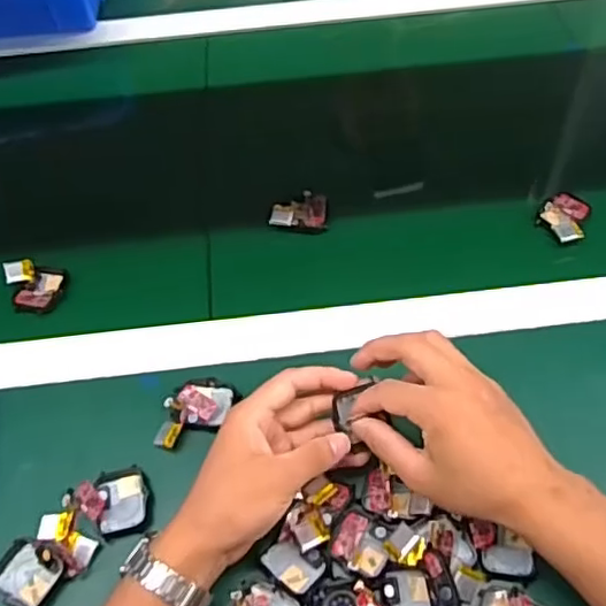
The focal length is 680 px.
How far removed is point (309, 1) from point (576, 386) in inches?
22.39

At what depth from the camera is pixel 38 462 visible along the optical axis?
1.657 ft

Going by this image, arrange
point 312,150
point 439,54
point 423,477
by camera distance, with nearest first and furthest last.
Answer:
point 423,477 → point 439,54 → point 312,150

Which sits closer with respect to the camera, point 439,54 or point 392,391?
point 392,391

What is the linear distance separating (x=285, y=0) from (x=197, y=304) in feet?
1.48

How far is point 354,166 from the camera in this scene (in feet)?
4.06

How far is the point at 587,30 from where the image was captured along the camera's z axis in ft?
2.57

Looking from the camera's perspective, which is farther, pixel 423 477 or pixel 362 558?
pixel 362 558

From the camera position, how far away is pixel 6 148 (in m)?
0.93

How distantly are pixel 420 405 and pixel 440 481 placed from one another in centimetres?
4.6

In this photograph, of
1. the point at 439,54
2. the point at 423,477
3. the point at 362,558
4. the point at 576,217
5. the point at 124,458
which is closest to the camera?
the point at 423,477

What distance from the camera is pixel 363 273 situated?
0.62 meters

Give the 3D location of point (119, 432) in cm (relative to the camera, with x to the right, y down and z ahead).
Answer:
(-13.6, 9.7, 51.7)

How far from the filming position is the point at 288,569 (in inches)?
17.58

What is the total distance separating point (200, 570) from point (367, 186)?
0.92m

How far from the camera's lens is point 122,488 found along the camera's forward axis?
49.1 cm

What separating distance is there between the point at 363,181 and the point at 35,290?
757mm

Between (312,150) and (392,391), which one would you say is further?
(312,150)

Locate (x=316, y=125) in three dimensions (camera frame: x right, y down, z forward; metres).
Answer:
(0.027, -0.318, 1.224)

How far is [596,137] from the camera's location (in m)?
0.95

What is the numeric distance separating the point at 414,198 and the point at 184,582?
3.167 feet

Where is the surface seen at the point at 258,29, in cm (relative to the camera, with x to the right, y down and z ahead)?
(-5.1, -31.7, 79.4)

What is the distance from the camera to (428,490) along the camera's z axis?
0.40 metres
